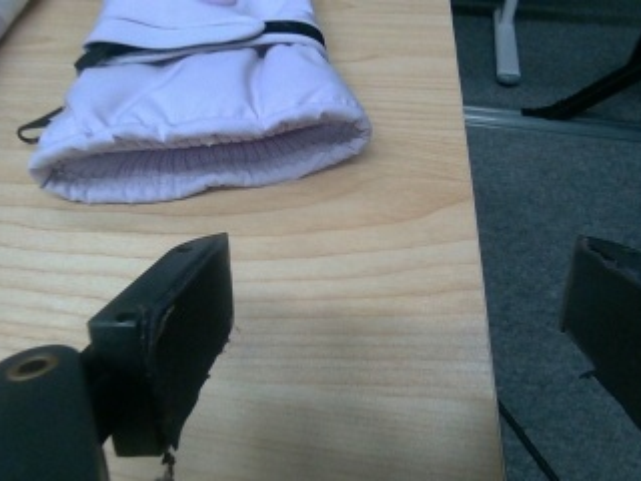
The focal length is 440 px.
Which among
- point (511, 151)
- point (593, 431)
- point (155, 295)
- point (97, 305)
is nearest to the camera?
point (155, 295)

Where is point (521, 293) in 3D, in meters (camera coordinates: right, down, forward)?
(0.399, 0.105, 0.834)

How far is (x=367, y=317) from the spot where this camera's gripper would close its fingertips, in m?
0.027

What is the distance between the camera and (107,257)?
0.503 feet

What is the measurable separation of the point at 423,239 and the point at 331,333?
48mm

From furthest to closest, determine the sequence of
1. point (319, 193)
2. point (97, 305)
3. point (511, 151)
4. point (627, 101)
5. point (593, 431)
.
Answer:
point (627, 101)
point (511, 151)
point (593, 431)
point (319, 193)
point (97, 305)

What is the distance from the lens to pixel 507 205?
0.973 meters

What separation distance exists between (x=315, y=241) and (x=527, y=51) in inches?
61.42

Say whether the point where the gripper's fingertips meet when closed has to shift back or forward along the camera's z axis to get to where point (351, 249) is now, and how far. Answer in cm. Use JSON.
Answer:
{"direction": "forward", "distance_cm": 3.8}

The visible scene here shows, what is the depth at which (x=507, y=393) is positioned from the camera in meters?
0.727

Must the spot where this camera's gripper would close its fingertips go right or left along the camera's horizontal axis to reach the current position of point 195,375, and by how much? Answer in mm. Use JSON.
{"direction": "left", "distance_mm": 40}

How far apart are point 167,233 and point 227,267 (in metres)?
0.072

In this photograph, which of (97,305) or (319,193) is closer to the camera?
(97,305)

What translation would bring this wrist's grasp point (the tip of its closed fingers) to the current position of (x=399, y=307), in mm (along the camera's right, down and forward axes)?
(7, 14, 21)

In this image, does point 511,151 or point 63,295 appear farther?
point 511,151

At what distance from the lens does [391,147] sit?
18.3 cm

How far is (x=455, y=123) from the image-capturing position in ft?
0.632

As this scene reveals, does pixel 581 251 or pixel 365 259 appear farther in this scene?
pixel 365 259

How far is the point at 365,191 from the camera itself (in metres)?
0.167

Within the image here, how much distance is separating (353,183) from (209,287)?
96mm

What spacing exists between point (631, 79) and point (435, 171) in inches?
45.65

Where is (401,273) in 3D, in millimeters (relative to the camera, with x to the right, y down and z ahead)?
(27, 11, 141)

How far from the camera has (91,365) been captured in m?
0.065

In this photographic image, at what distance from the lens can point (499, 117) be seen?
1177 millimetres

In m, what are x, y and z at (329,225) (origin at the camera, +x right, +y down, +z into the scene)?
(0.004, -0.005, 0.157)

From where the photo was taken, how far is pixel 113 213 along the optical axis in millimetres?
167

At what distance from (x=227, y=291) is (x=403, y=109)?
0.140 metres
